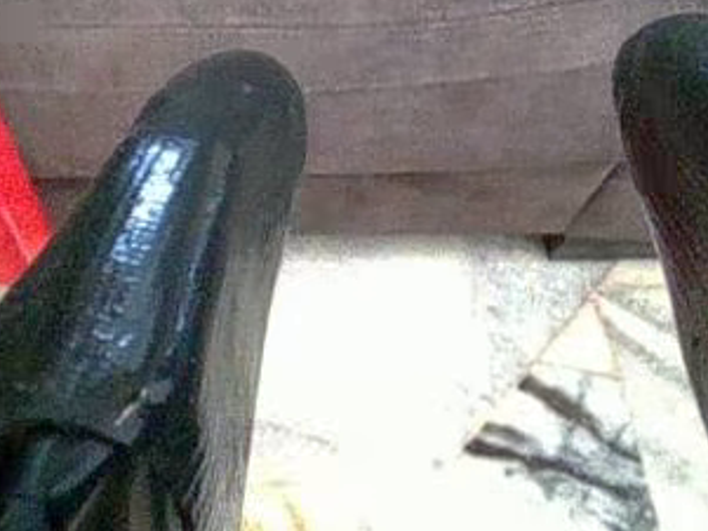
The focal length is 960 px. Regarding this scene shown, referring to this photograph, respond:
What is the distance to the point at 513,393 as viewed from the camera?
86.1 centimetres

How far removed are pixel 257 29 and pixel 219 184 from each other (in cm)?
48.0

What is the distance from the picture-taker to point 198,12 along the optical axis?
0.514 metres

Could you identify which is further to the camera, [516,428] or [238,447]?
[516,428]

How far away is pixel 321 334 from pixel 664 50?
0.765m

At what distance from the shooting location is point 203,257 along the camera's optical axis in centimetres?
6.5

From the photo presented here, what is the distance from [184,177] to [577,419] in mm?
832

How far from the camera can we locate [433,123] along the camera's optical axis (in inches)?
24.12

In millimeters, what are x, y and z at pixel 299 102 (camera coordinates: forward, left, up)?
(98, 6, 17)

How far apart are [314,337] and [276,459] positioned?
11.2 centimetres

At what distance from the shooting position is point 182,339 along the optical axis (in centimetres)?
6.2

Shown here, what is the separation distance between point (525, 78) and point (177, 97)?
525mm

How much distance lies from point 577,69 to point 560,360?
1.223ft

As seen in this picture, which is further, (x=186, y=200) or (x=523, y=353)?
(x=523, y=353)

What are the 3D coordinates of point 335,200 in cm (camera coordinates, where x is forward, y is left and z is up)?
(74.5, 1.4, 5.2)

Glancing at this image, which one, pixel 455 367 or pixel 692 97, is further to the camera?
pixel 455 367

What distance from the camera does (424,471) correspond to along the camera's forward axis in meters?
0.812

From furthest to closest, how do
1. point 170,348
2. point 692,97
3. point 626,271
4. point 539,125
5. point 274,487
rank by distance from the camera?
point 626,271
point 274,487
point 539,125
point 692,97
point 170,348

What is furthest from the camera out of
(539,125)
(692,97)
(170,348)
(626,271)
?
(626,271)

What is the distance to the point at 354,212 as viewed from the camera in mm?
774

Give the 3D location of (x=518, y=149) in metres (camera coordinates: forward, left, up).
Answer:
(0.654, -0.115, 0.082)

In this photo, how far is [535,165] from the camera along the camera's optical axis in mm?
688

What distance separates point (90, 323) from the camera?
0.203 feet
